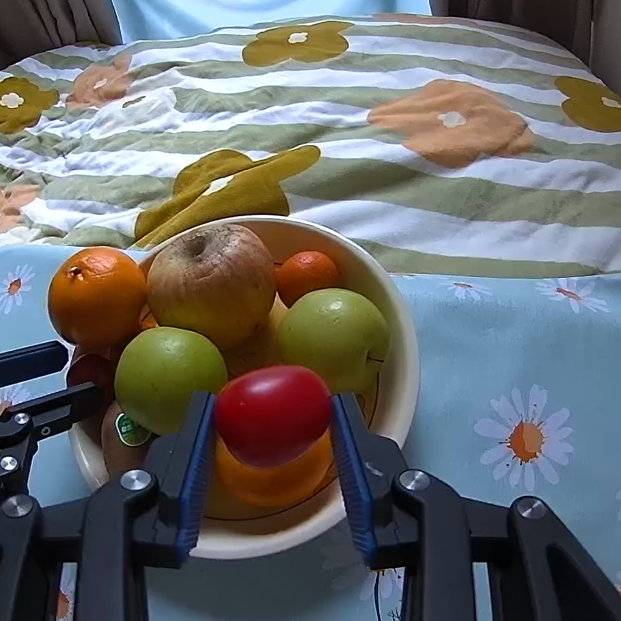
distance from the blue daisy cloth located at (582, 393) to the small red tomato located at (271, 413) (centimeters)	20.0
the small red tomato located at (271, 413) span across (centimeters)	3.4
